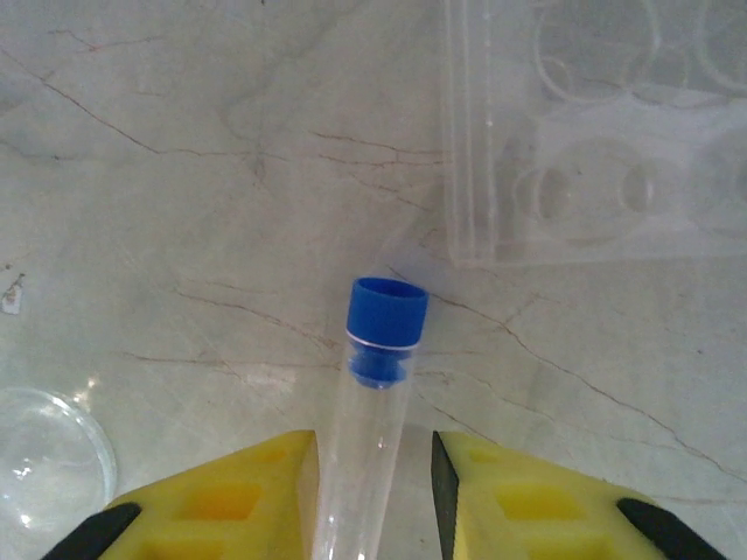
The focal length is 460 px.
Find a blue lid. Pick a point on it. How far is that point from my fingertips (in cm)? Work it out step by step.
Where the fingertips would meet: at (375, 454), depth ≈ 9.3 cm
Blue lid: at (388, 308), depth ≈ 9.0 cm
Forward = object depth - fingertip depth = 9.0 - 9.3 = -0.3 cm
Right of the fingertips ≈ 0.2 cm
Down from the fingertips ≈ -3.0 cm
Straight-line distance = √(forward² + right² + down²) = √((-0.3)² + 0.2² + (-3.0)²) = 3.0 cm
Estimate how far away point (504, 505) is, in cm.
7.0
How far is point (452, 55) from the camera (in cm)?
8.8
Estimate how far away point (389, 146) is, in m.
0.093
